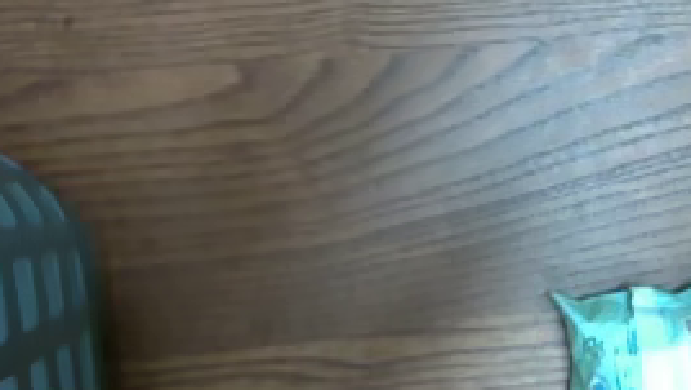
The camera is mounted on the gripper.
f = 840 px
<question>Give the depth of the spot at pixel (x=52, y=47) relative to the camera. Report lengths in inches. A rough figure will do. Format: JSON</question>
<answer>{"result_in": 15}</answer>
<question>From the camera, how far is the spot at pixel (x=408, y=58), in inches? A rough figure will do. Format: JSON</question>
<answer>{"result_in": 15}</answer>
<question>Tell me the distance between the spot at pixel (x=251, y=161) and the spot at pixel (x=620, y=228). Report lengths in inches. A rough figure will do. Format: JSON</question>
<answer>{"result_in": 7}</answer>
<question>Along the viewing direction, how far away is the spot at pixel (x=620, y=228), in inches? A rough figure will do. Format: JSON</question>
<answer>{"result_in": 14}</answer>
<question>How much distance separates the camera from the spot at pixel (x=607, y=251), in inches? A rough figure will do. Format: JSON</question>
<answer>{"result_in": 14}</answer>
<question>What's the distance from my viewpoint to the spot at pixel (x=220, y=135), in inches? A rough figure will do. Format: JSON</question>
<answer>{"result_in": 15}</answer>
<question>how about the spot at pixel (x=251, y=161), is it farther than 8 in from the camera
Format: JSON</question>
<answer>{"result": true}</answer>
